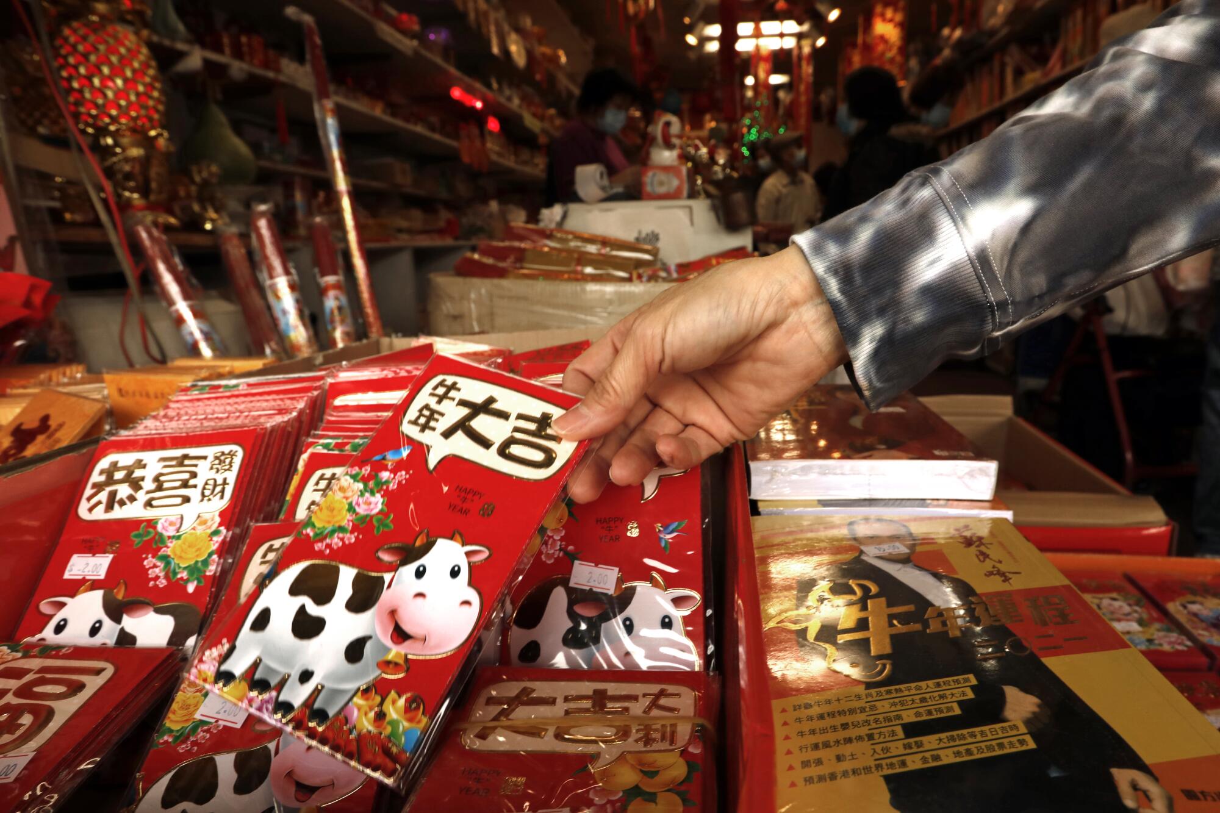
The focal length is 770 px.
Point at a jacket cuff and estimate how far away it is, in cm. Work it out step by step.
Pixel: (901, 285)
Edge pixels: (897, 185), (906, 387)
Size in pixels = sqrt((906 - 897)^2 + (387 - 185)^2) = 202 px
Physical size ≈ 10.0 cm
Depth = focal length * physical size / size in pixels = 770 * 10.0 / 202 = 38.1 cm
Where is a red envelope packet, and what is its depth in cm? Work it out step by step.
Pixel: (399, 569)
Edge pixels: (289, 730), (531, 382)
Size in pixels = sqrt((531 - 289)^2 + (730 - 382)^2) = 424 px
Physical size ≈ 18.4 cm
Depth = focal length * physical size / size in pixels = 770 * 18.4 / 424 = 33.4 cm
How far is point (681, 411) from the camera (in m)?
0.459
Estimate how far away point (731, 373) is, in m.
0.445
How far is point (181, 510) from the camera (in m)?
0.401
